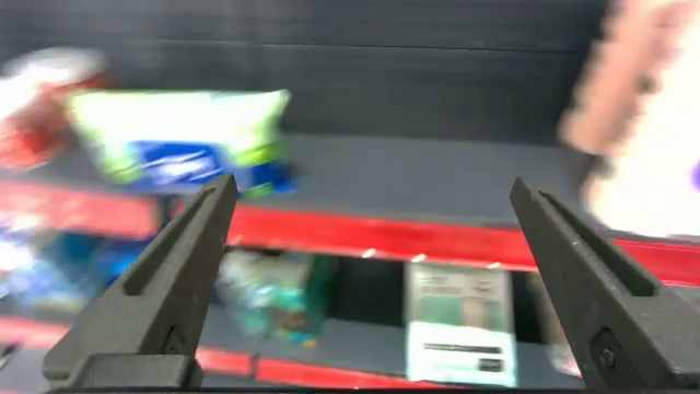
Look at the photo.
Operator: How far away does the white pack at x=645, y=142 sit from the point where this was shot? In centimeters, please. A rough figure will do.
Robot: 27 centimetres from the camera.
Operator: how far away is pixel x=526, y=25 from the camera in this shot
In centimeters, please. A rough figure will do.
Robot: I'd say 48 centimetres.
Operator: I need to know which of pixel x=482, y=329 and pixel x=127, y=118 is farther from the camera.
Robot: Pixel x=482, y=329 is deeper.
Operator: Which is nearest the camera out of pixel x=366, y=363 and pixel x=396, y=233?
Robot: Closer: pixel x=396, y=233
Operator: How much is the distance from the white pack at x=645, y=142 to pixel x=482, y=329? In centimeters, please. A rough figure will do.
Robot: roughly 42 centimetres
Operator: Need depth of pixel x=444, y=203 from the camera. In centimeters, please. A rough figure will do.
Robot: About 36 centimetres from the camera.
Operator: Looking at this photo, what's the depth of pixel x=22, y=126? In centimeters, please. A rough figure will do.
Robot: About 38 centimetres.
